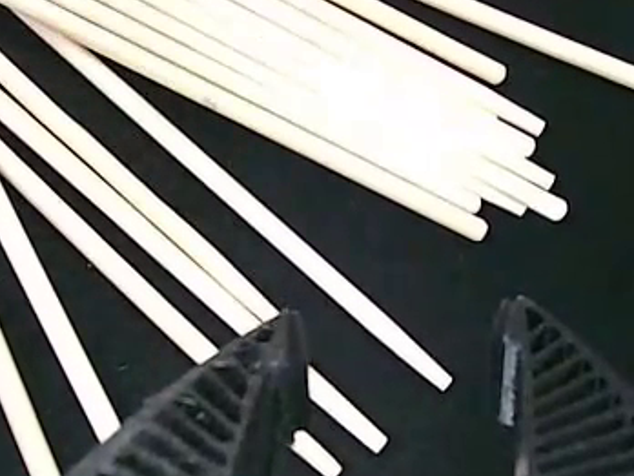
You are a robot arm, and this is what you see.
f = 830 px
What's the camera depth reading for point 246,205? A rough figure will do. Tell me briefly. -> 20 centimetres.
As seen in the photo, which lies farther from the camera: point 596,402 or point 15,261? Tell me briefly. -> It would be point 15,261.
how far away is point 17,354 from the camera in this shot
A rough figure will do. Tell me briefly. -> 19 centimetres, roughly.
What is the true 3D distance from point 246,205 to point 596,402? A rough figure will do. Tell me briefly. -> 11 centimetres
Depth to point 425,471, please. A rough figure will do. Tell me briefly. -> Somewhere near 19 centimetres.
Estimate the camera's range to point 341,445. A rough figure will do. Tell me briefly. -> About 19 centimetres.
